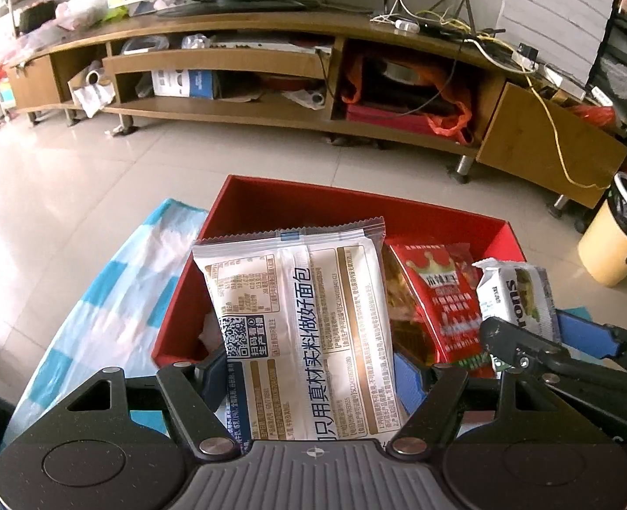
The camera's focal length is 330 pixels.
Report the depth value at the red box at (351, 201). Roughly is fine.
12 in.

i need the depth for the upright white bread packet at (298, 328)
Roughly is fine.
5 in.

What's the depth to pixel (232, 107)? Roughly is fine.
33 in.

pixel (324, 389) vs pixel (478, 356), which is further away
Pixel (478, 356).

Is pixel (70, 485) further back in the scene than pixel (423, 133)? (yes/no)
No.

